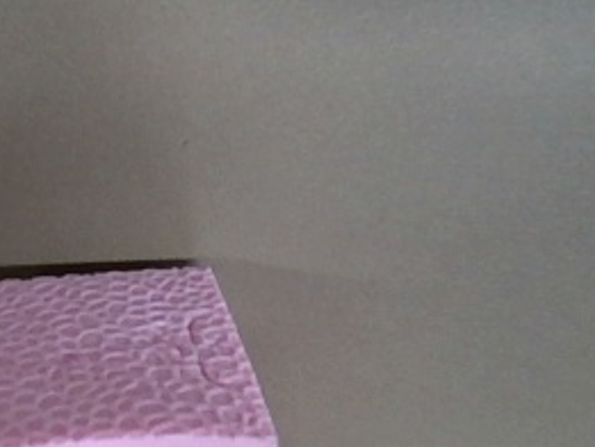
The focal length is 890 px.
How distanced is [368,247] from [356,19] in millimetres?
48

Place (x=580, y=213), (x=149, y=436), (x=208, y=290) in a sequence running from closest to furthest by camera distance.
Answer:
(x=149, y=436) < (x=208, y=290) < (x=580, y=213)

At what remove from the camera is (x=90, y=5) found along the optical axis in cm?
16.5

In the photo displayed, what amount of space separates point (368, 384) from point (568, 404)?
47mm

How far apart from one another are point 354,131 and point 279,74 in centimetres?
2.0

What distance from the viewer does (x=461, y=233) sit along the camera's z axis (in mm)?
196

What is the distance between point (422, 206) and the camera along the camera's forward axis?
192 millimetres

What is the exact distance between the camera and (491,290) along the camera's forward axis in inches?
7.94

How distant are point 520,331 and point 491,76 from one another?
0.059 m

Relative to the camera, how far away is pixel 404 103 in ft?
0.599

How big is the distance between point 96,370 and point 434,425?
9.9cm

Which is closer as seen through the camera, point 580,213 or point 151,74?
point 151,74

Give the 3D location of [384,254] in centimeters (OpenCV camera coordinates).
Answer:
(1.8, 0.7, 19.4)

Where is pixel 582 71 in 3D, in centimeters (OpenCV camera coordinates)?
(5.5, -3.0, 18.6)

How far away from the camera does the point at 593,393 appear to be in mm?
216

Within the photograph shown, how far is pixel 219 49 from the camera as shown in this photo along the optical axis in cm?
17.2

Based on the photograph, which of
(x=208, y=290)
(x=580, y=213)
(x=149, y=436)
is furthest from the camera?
(x=580, y=213)

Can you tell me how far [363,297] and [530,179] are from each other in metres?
0.042

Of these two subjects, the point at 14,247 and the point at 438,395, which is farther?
the point at 438,395

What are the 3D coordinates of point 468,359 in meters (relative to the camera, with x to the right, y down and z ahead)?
(0.037, 0.030, 0.207)

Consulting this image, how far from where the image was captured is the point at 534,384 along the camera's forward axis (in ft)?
0.698

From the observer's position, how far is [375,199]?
189 millimetres

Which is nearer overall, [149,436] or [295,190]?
[149,436]
